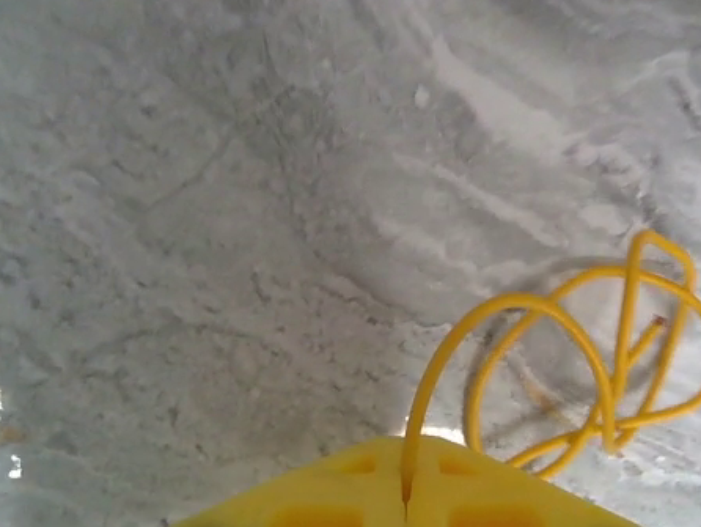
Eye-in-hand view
Find a pale marbled table and give the pixel.
column 200, row 147
i need the depth for the point at column 69, row 403
I need it in inches. Tell me briefly.
3.5 inches from the camera.
please estimate depth for the point at column 469, row 57
I need it in inches. Tell me briefly.
Roughly 3.5 inches.
